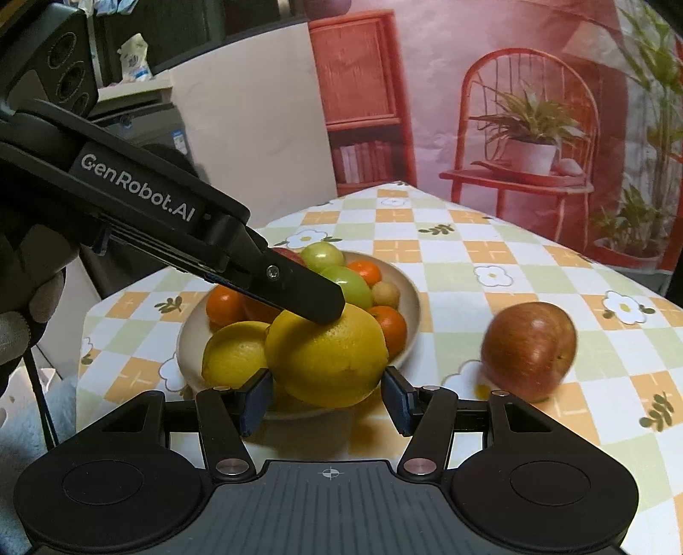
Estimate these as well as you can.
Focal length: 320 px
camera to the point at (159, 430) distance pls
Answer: 2.6 in
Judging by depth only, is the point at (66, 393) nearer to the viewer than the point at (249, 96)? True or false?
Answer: true
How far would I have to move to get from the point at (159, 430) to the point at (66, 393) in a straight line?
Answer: 11.8 in
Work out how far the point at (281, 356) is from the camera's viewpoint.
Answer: 5.0 in
